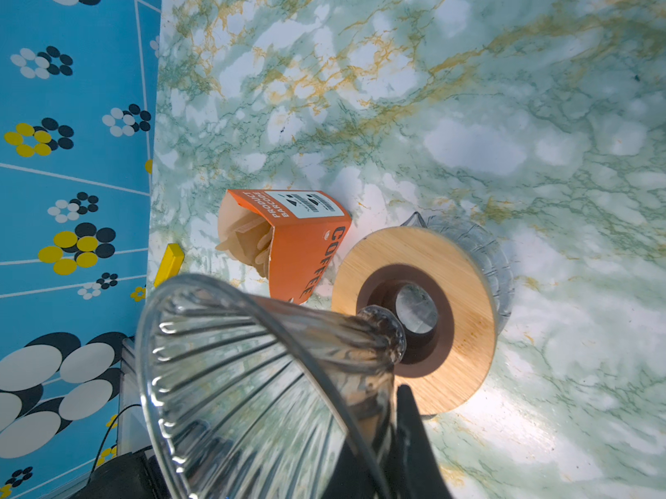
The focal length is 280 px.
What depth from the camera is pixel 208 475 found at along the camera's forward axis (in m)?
0.136

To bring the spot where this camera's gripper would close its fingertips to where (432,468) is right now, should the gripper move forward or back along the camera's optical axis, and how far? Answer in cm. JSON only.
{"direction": "back", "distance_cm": 3.6}

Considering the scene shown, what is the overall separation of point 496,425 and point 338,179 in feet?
0.871

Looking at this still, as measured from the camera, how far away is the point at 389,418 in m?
0.083

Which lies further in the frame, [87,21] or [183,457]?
[87,21]

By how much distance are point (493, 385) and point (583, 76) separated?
23.5 centimetres

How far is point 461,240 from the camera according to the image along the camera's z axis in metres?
0.227

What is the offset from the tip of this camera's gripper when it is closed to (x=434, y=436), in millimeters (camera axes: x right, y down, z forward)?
(82, 120, 165)

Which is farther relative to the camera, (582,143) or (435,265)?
(582,143)

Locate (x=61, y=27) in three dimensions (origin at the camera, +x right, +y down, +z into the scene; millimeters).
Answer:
(-411, -323, 507)

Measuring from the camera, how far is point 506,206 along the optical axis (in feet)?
0.670

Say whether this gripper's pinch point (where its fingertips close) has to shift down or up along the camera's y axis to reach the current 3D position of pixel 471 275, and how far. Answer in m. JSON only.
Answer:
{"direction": "up", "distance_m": 0.036}

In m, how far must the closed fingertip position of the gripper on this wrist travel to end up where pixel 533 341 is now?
0.179

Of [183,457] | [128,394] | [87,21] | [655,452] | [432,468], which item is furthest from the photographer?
[128,394]

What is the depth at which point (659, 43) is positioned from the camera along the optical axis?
14.0cm

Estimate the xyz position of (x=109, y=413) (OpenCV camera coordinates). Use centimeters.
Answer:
(-48.4, 34.0, 72.9)

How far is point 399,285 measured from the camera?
0.163 meters

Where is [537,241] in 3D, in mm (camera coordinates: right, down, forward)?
(158, -6, 192)

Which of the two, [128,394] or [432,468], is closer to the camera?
[432,468]

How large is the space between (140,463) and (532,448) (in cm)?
49.4

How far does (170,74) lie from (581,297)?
2.075 feet

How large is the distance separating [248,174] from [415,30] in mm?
262

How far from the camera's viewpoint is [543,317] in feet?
0.635

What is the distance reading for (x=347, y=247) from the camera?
0.307 m

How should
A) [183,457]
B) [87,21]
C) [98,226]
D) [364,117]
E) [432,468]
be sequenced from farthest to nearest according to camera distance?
[98,226]
[87,21]
[364,117]
[183,457]
[432,468]

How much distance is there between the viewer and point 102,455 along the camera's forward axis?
0.743 meters

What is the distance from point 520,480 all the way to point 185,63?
0.651m
